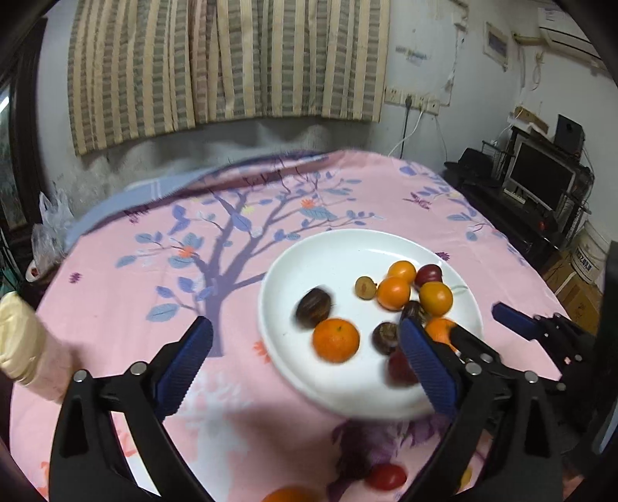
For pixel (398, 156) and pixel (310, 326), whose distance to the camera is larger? pixel (398, 156)
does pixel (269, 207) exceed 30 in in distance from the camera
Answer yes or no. no
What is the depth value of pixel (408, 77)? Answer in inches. 32.1 in
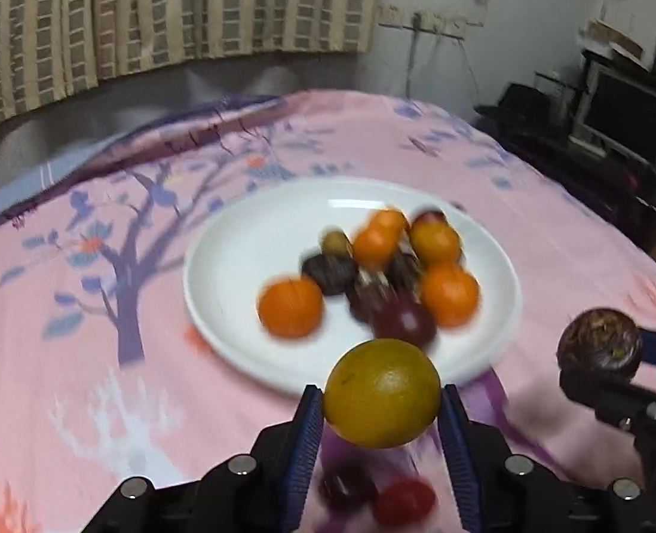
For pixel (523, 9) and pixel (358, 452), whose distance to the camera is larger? pixel (523, 9)
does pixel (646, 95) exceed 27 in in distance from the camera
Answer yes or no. yes
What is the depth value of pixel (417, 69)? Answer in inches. 43.1 in
